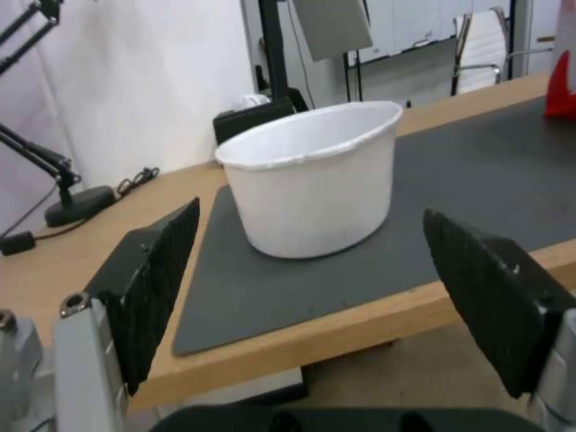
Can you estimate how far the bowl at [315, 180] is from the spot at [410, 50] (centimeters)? Approx. 300.5cm
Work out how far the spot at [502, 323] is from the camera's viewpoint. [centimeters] Approx. 8.2cm
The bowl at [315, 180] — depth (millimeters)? Approx. 278mm
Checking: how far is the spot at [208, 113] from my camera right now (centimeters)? Approx. 83.2cm
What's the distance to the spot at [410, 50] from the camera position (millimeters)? Approx. 2790mm
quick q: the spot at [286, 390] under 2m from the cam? Yes
